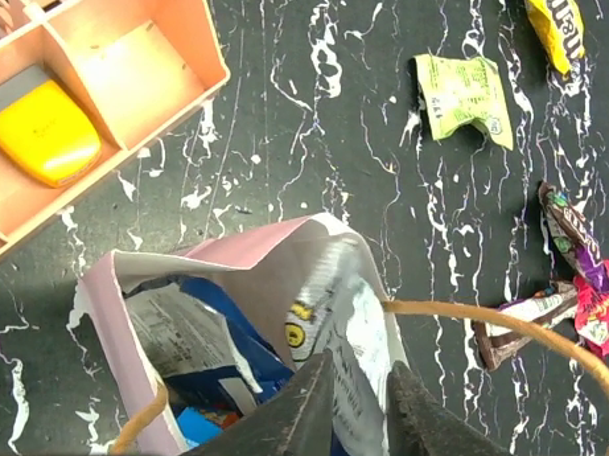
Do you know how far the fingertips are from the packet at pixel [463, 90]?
It's 37.0 cm.
